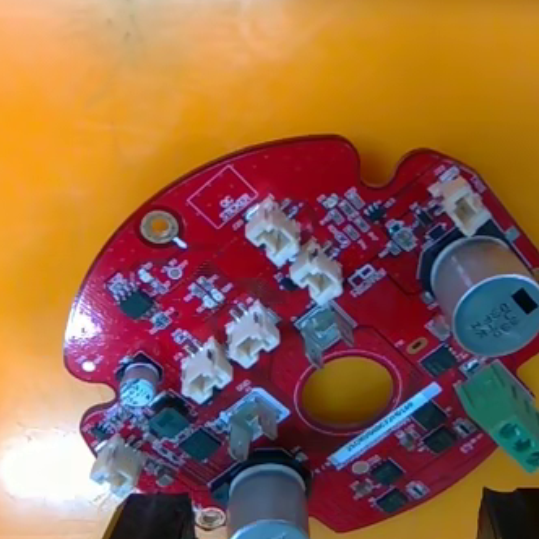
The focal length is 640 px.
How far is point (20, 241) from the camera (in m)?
0.12
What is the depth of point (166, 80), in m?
0.11
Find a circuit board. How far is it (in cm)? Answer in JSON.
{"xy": [185, 267], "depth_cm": 11.5}
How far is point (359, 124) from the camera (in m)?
0.12
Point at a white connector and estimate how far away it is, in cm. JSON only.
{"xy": [280, 237], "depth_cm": 10.8}
